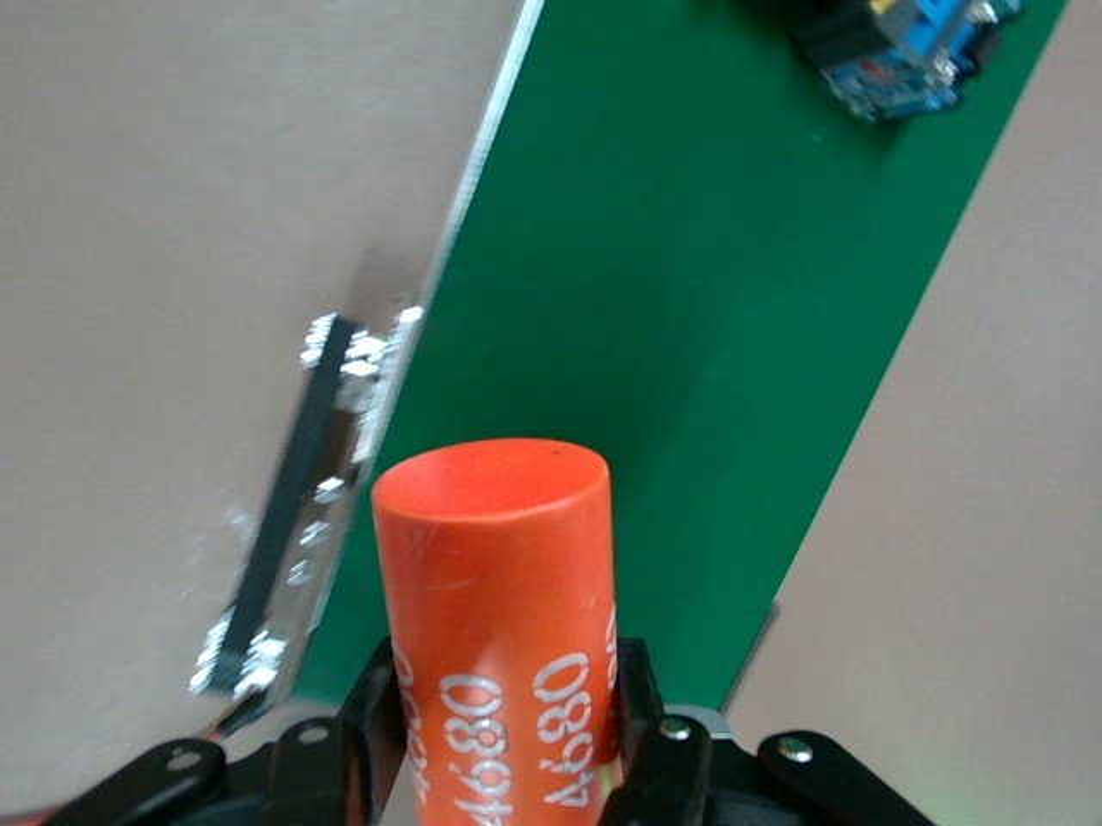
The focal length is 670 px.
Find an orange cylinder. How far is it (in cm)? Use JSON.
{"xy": [495, 529], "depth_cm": 11.1}
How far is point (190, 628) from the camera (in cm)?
26.8
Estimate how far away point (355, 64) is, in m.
0.228
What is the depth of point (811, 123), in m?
0.192
